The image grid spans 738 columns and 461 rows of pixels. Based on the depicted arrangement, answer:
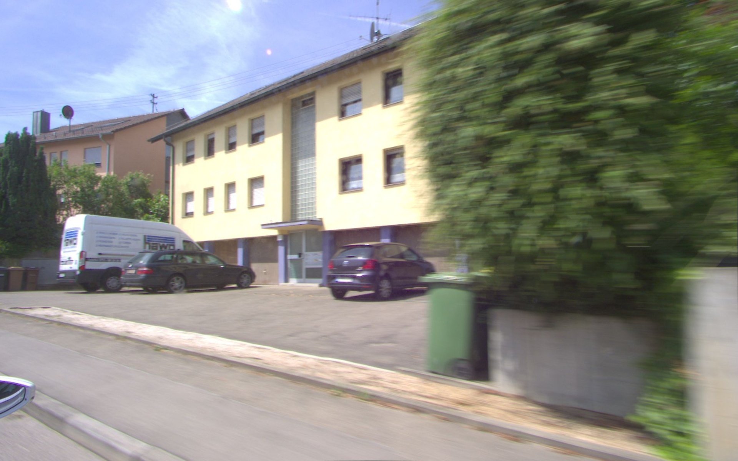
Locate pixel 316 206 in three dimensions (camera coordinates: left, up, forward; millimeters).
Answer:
(2218, 1265, 15824)

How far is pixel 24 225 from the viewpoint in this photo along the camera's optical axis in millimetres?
15655

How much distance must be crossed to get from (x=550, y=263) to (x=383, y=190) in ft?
35.1

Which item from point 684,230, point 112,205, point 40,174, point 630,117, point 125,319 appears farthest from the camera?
point 112,205

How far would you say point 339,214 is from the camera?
14.4 metres

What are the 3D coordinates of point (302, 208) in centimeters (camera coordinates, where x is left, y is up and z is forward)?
(289, 119, 1627)

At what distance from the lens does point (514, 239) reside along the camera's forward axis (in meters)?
2.80

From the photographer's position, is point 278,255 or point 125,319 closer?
point 125,319

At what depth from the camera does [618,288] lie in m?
2.61

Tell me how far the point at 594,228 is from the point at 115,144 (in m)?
28.7

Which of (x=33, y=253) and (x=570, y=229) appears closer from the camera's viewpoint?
(x=570, y=229)

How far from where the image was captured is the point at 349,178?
48.5ft

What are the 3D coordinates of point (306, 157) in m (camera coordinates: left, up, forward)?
(2.69, 3.33, 16.28)

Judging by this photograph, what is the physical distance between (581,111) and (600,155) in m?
0.30

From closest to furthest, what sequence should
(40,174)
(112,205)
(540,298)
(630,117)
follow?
1. (630,117)
2. (540,298)
3. (40,174)
4. (112,205)

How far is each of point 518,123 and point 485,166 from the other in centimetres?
37

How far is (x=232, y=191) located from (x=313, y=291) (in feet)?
27.5

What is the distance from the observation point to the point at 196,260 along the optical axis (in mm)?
13826

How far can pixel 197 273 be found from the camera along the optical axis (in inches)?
535

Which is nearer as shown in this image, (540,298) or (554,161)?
(554,161)

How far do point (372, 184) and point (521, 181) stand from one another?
11136 mm

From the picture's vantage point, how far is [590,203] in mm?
2471

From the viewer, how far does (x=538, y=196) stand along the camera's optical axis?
262 centimetres
